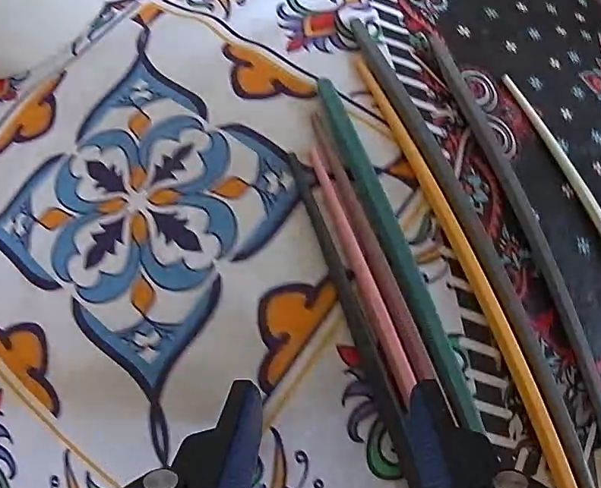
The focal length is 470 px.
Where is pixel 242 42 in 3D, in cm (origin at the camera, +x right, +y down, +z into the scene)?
(-2.4, -7.9, 17.2)

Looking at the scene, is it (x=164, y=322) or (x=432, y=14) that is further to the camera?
(x=432, y=14)

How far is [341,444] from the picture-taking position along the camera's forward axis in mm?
127

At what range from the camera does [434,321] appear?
13.6cm

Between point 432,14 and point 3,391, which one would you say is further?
point 432,14

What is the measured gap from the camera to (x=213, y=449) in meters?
0.08

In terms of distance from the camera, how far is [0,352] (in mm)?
129

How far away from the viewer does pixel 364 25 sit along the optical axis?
17.3 centimetres

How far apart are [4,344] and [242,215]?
0.301ft

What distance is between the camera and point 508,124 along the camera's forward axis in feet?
0.55

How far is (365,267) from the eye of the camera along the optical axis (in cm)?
14.2

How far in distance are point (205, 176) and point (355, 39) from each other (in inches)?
3.22

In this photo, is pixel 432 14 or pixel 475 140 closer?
pixel 475 140

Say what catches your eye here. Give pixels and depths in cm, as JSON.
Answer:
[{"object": "patterned cloth", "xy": [139, 198], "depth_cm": 14.7}]

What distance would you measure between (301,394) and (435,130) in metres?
0.10

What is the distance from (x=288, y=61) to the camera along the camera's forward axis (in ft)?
0.56

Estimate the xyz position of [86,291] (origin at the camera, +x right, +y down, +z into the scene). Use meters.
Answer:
(-0.068, 0.014, 0.137)

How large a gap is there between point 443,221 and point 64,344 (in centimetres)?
12.8
